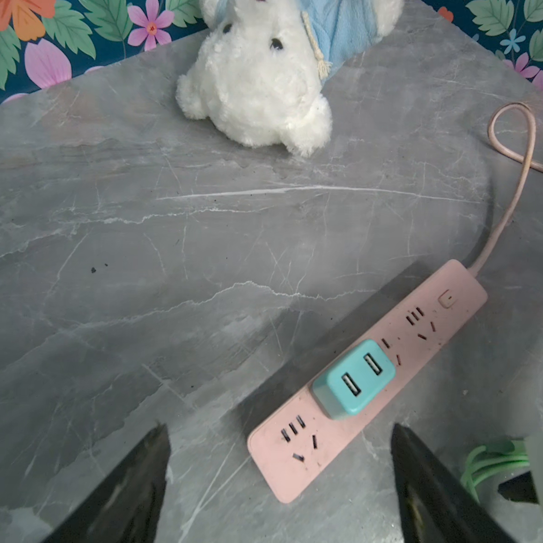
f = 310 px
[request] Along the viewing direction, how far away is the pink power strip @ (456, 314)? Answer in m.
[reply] Approx. 0.255 m.
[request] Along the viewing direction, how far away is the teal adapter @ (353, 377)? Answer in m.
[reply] Approx. 0.177 m.
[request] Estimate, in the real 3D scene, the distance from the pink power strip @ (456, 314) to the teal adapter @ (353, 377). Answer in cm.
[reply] Approx. 13.0 cm.
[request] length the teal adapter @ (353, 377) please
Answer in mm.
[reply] Approx. 49 mm.
